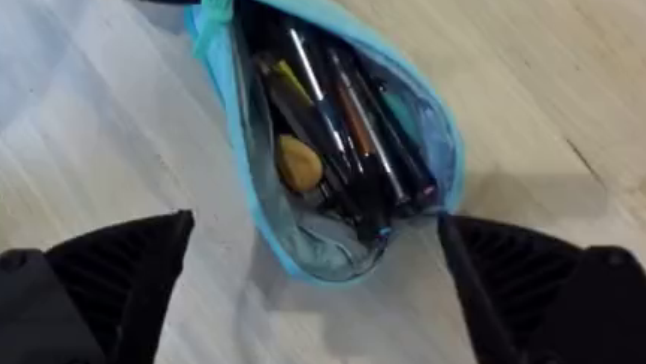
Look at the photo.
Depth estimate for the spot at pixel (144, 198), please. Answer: 40.0 centimetres
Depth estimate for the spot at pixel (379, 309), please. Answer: 38.1 centimetres
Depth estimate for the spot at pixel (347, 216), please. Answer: 35.4 centimetres
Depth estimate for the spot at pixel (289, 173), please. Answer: 36.0 centimetres
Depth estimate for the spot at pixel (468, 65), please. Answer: 37.2 centimetres
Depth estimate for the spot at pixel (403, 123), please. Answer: 34.5 centimetres
